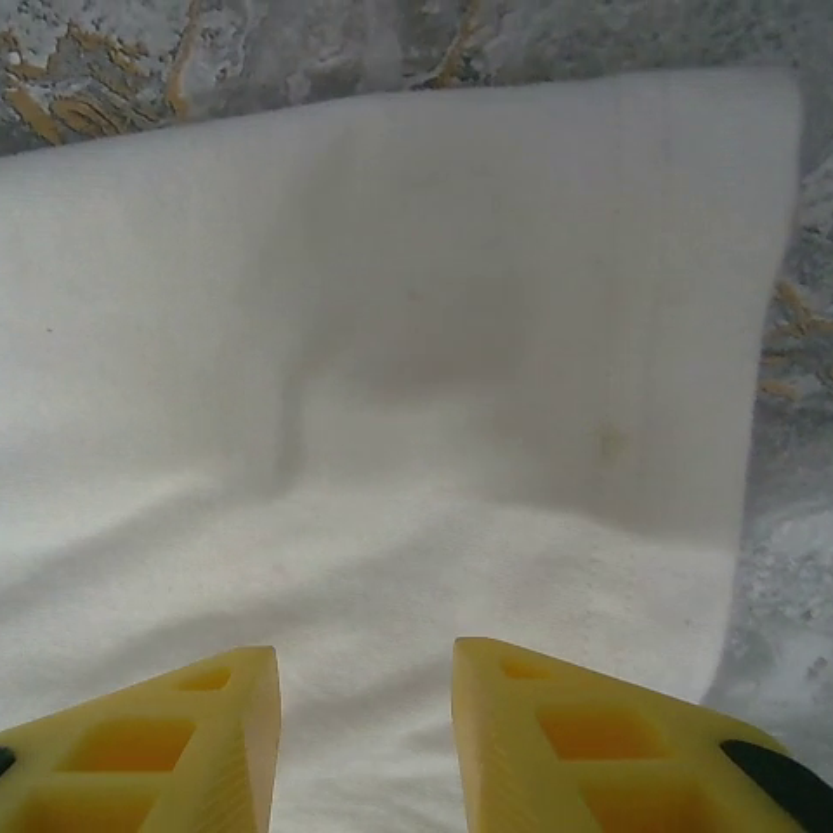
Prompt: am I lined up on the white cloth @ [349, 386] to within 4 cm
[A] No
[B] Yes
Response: B

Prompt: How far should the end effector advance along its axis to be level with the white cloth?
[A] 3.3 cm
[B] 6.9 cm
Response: A

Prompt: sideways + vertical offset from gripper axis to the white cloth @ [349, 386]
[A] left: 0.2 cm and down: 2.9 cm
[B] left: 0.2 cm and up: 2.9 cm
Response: B

